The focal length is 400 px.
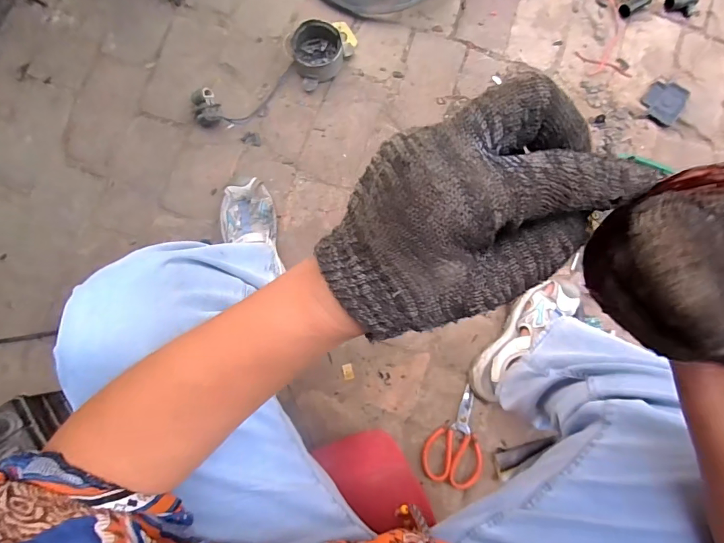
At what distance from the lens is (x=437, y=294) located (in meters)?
0.169

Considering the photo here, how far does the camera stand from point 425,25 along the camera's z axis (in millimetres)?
852

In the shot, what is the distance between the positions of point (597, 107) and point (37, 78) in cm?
115.7

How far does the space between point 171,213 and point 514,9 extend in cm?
84.5

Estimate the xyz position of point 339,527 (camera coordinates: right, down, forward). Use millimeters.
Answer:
(-24, 263, 422)

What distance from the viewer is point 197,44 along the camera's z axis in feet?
2.716

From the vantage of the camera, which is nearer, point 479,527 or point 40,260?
point 479,527

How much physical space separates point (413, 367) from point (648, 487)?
1.556 feet

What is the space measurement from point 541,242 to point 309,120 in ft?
2.522

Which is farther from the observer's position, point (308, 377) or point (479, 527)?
point (308, 377)

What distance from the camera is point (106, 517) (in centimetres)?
21.2

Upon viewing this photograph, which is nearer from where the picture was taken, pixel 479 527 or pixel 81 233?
pixel 479 527

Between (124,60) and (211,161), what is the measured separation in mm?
275

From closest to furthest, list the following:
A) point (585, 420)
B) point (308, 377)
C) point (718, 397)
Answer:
point (718, 397) < point (585, 420) < point (308, 377)

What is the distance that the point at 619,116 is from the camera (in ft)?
2.807

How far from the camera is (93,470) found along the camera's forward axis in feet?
0.737

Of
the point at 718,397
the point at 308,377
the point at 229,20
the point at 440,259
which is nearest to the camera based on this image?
the point at 440,259

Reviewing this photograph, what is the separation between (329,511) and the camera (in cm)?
42.4

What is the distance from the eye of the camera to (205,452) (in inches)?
9.69

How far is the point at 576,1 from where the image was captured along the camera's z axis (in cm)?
88.4

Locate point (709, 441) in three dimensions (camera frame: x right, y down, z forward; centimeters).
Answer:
(19.8, 9.7, 23.5)

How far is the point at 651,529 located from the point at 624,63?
3.032ft

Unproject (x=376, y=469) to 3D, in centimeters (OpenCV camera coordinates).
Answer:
(2.0, 26.7, 55.2)
